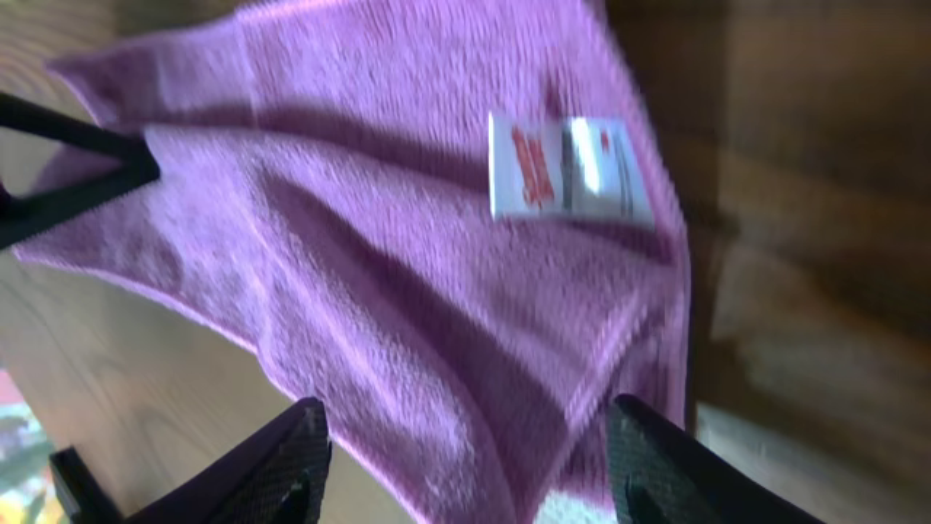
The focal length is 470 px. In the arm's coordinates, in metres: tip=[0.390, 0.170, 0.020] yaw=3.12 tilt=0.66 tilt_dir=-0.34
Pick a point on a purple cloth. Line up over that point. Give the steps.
Purple cloth: pixel (463, 326)
Spot straight below the gripper: (521, 385)
Offset right in the image ~ -0.017 m
Offset up in the image ~ 0.012 m
Image right, in the arm's axes = (cos(yaw), sin(yaw)) = (cos(3.12), sin(3.12)) = (-1.000, 0.022)
Image up, in the arm's axes = (-sin(yaw), cos(yaw)) = (-0.022, -1.000)
Move = offset right * image right + offset up * image up = -0.017 * (-1.000, 0.022) + 0.012 * (-0.022, -1.000) = (0.017, -0.012) m
Goal = tip + move = (0.390, 0.170) + (0.017, -0.012) = (0.407, 0.158) m
Distance to move = sqrt(0.017**2 + (-0.012)**2) = 0.021 m
Already lined up (within 0.02 m)? 0.021 >= 0.02, so no
